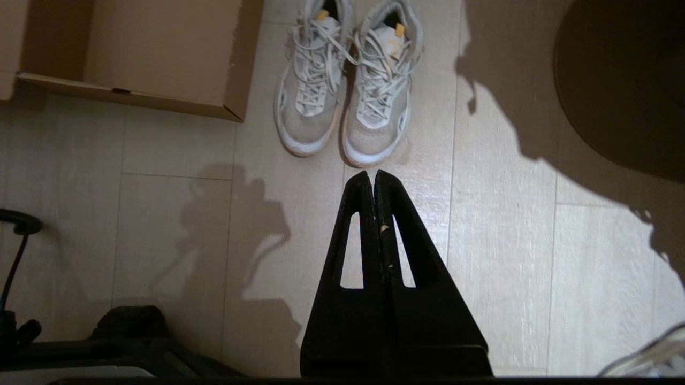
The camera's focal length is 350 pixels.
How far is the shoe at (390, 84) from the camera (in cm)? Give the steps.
Actual span ≈ 9.6 cm
Endpoints: (354, 79), (410, 87)
Apparent span = √((410 - 354)² + (87 - 79)²) = 57 px
Depth = focal length · actual span / apparent span = 350 · 9.6 / 57 = 58.9 cm
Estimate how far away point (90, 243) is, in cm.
63.0
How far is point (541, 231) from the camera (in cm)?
65.5
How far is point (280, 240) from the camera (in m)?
0.640
